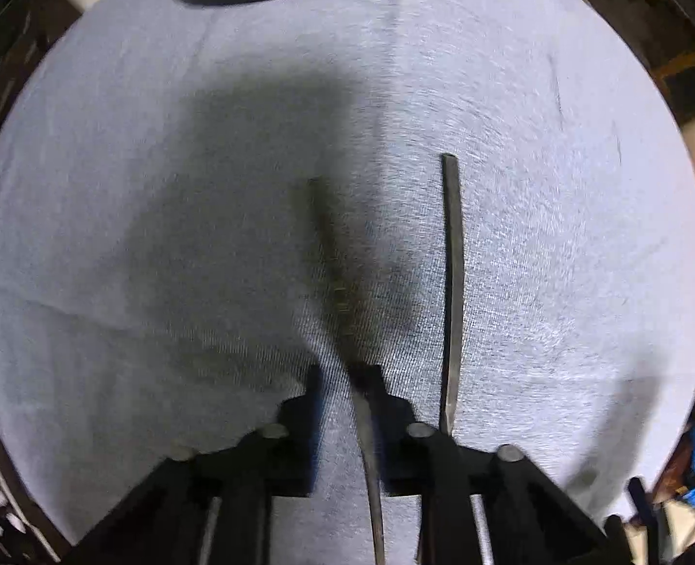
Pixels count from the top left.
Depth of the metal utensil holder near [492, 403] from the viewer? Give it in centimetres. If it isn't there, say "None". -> None
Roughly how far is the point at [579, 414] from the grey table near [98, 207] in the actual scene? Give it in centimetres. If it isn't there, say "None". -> 28.6 cm.
